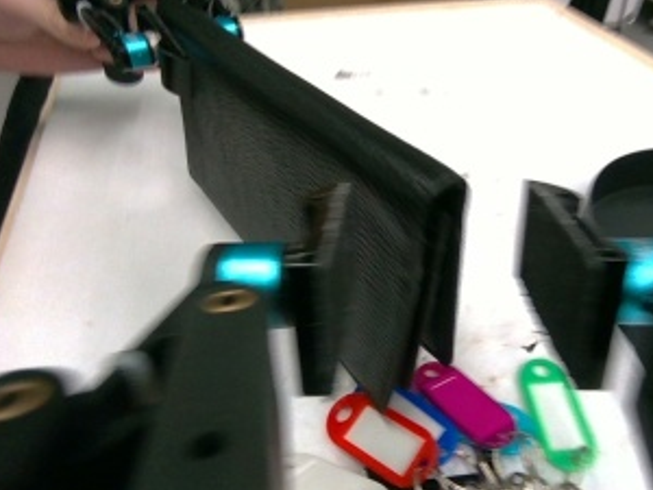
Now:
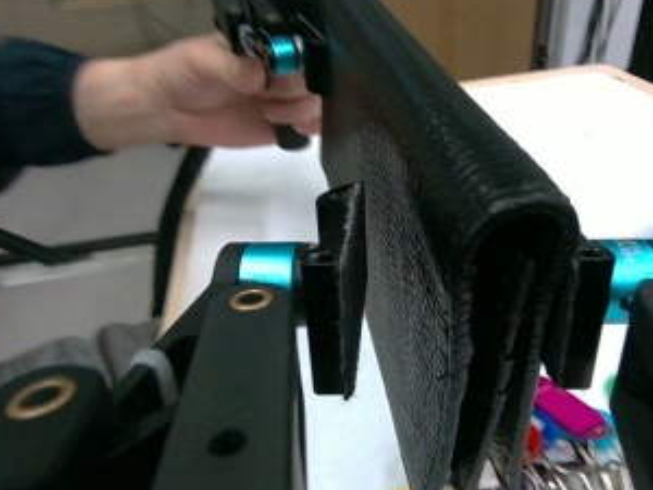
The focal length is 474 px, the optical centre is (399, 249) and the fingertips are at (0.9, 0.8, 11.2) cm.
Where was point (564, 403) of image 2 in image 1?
[470, 403]
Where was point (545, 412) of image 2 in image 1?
[445, 414]
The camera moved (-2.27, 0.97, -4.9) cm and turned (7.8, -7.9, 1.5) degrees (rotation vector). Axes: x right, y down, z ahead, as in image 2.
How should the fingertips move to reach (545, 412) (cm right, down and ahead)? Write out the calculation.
In image 1: (445, 414)
Lens distortion: small
With the camera's turn undone = (445, 414) rotated by (-7.8, 7.9, -1.5) degrees = (523, 494)
Disparity in y = 494 − 412 = 82 px
Pixels from centre = 494 − 249 = 245 px
Depth = (focal length × move down − pixels from centre × move ahead) ÷ disparity = (474 × 0.97 − 245 × (-4.9)) ÷ 82 = (459.78 − (-1200.5)) ÷ 82 = 1660.28 ÷ 82 = 20.2 cm
Right of the camera = (x − centre x) × depth ÷ focal length = (545 − 399) × 20.2 ÷ 474 = 6.2 cm
Down from the camera = (y − centre y) × depth ÷ focal length = (412 − 249) × 20.2 ÷ 474 = 6.9 cm
From the fingertips = (right, down, depth) − fingertips = (6.2, 6.9, 20.2) − (0.9, 0.8, 11.2) = (5.3, 6.1, 9.0) cm
Would the fingertips close on that exact spot? no
